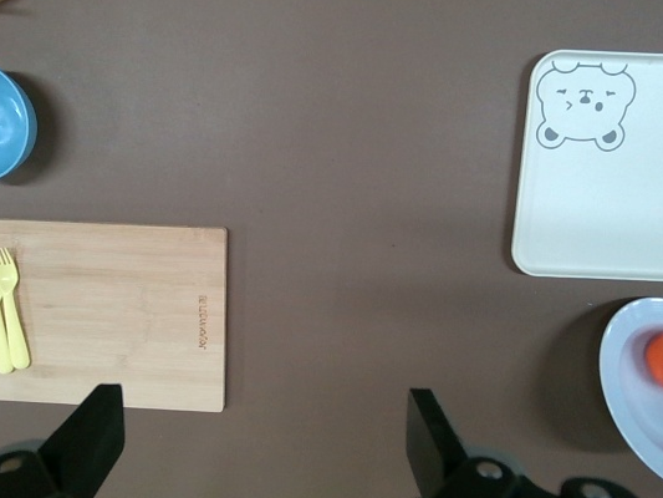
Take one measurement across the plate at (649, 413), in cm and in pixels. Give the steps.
Physical size ≈ 20.7 cm
Edges: (644, 299), (644, 462)
Apparent size = 462 - 299 = 163 px
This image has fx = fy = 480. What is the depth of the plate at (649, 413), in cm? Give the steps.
Distance = focal length * physical size / apparent size = 480 * 20.7 / 163 = 61.0 cm
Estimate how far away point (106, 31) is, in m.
0.561
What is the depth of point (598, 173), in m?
0.577
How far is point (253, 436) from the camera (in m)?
0.637
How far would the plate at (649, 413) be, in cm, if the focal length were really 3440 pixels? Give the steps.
Distance = focal length * physical size / apparent size = 3440 * 20.7 / 163 = 436.9 cm
